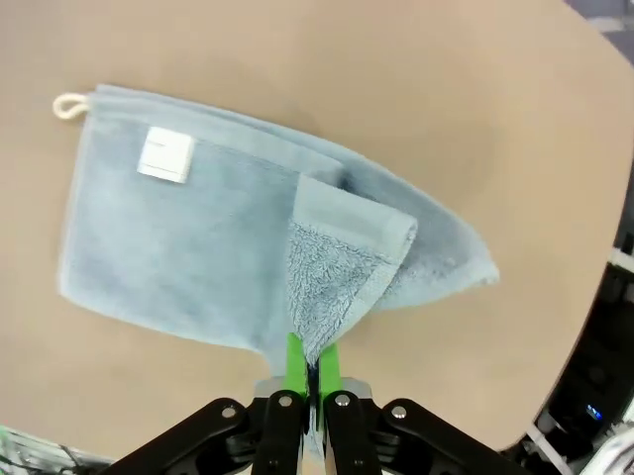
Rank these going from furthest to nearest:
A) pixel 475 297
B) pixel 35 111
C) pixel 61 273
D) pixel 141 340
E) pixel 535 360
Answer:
pixel 535 360
pixel 475 297
pixel 141 340
pixel 61 273
pixel 35 111

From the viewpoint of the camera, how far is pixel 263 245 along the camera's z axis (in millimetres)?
266

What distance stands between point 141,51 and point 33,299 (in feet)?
0.74

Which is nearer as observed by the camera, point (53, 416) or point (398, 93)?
point (398, 93)

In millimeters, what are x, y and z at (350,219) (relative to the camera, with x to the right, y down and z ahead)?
(15, -12, 170)

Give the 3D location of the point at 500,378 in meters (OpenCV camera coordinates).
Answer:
(0.222, 0.164, 0.380)

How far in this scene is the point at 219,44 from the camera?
0.21 meters

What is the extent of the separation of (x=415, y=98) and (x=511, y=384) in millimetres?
365

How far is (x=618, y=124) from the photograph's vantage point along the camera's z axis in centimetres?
30.1

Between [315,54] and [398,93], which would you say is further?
[398,93]

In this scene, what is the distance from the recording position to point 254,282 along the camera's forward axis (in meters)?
0.27

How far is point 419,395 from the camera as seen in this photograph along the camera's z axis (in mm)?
355

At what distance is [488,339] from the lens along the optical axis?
13.79 inches

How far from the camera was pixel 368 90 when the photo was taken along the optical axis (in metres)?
0.24

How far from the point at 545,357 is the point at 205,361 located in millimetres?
412

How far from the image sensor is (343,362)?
318mm

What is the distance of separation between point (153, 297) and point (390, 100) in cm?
23.7

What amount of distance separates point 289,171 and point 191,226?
3.21 inches

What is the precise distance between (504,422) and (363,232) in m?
0.44

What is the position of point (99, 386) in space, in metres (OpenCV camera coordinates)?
(-0.210, 0.136, 0.281)

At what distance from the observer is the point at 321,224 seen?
17.2 centimetres

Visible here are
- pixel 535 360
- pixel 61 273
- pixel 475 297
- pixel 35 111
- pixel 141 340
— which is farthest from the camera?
pixel 535 360

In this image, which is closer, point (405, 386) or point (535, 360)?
point (405, 386)
